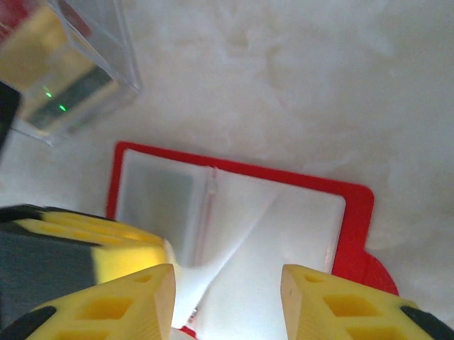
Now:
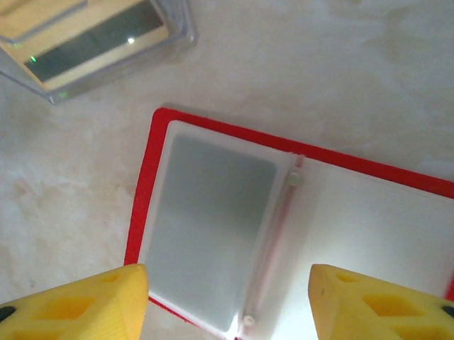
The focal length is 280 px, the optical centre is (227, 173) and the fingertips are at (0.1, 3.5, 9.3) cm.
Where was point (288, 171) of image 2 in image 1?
[206, 182]
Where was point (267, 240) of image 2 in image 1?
[197, 241]
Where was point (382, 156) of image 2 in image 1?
[275, 162]
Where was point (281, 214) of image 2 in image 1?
[206, 218]
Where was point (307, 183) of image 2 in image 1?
[220, 189]
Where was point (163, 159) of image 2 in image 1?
[121, 180]
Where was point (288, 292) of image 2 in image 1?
[214, 285]
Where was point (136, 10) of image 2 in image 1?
[94, 71]
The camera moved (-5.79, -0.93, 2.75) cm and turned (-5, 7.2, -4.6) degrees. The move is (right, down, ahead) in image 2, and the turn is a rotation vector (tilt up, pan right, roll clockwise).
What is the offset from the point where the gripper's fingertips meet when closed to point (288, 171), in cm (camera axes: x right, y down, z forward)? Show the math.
In image 1: (206, 182)
Lens distortion: small
With the camera's turn undone = (206, 182) rotated by (5, -7.2, 4.6) degrees = (170, 154)
Disparity in x = 170 - 288 = -118 px
Pixels from centre = 170 - 227 = -57 px
Depth = (focal length * move right - pixels from centre * move ahead) / disparity = (280 * (-5.79) - (-57) * 2.75) / (-118) = (-1621.2 - (-156.75)) / (-118) = -1464.45 / (-118) = 12.4 cm
Right of the camera = (x - centre x) * depth / focal length = (288 - 227) * 12.4 / 280 = 2.7 cm
Down from the camera = (y - centre y) * depth / focal length = (171 - 173) * 12.4 / 280 = -0.1 cm
From the fingertips = (right, down, depth) - fingertips = (2.7, -0.1, 12.4) - (0.1, 3.5, 9.3) = (2.6, -3.6, 3.1) cm
Between the fingers? no
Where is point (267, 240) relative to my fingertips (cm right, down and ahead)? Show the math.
In image 1: (197, 241)
Lens distortion: small
With the camera's turn undone = (197, 241) rotated by (5, -7.2, 4.6) degrees = (157, 213)
Disparity in x = 157 - 267 = -110 px
Pixels from centre = 157 - 227 = -70 px
Depth = (focal length * move right - pixels from centre * move ahead) / disparity = (280 * (-5.79) - (-70) * 2.75) / (-110) = (-1621.2 - (-192.5)) / (-110) = -1428.7 / (-110) = 13.0 cm
Right of the camera = (x - centre x) * depth / focal length = (267 - 227) * 13.0 / 280 = 1.9 cm
Down from the camera = (y - centre y) * depth / focal length = (240 - 173) * 13.0 / 280 = 3.1 cm
From the fingertips = (right, down, depth) - fingertips = (1.9, 3.1, 13.0) - (0.1, 3.5, 9.3) = (1.8, -0.4, 3.7) cm
Between the fingers? no
